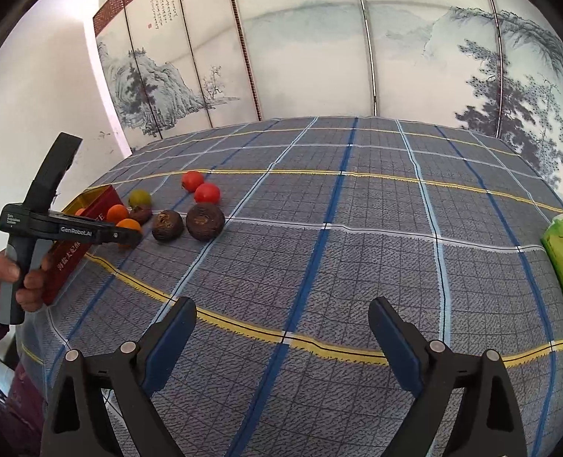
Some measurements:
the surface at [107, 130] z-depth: 1426 mm
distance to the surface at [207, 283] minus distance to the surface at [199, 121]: -1080 mm
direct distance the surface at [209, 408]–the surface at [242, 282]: 99 mm
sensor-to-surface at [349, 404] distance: 90 mm
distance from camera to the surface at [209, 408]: 98 mm
